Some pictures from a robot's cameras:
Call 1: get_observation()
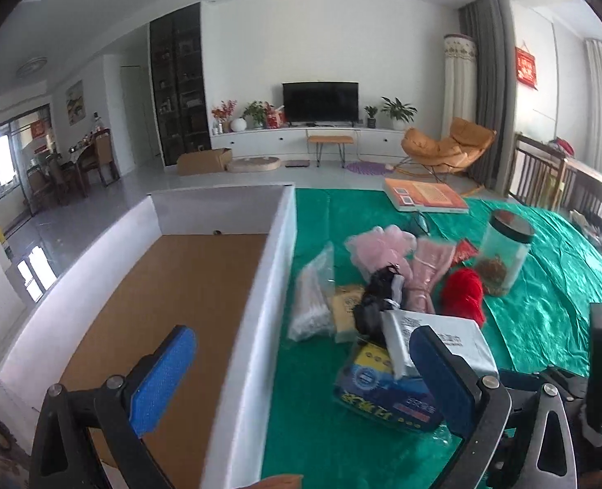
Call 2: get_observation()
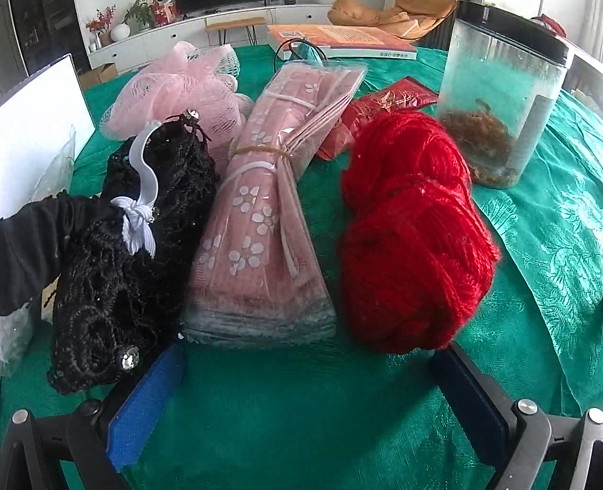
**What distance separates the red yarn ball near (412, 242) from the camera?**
about 3.3in

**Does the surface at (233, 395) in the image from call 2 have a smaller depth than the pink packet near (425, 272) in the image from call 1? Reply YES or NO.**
YES

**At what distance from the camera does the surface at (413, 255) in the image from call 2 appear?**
about 3.3in

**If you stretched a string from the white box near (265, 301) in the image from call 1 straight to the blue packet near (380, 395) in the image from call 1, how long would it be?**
about 5.2in

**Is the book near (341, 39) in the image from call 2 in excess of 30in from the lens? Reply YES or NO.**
NO

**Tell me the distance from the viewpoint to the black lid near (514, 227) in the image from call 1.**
about 10.8in

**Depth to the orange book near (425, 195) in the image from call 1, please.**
about 23.5in

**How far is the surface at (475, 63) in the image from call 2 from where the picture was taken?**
about 5.8in

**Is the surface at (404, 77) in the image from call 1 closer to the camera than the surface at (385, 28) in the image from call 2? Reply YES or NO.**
NO

